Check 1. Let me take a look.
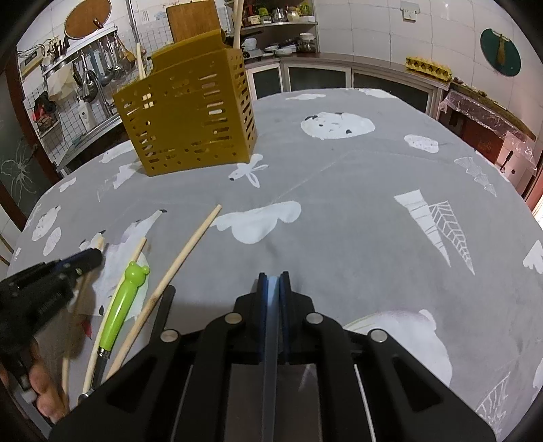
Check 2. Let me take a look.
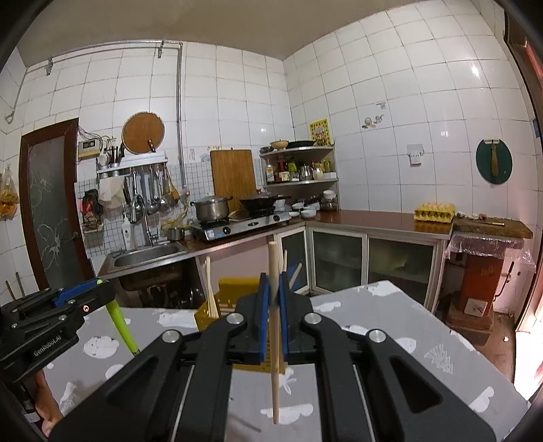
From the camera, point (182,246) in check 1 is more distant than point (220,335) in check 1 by 4.0 inches.
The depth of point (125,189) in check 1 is 9.6 inches.
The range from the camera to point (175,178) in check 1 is 9.2 inches.
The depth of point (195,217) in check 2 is 67.2 inches.
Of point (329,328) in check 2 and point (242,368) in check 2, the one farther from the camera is point (242,368) in check 2.
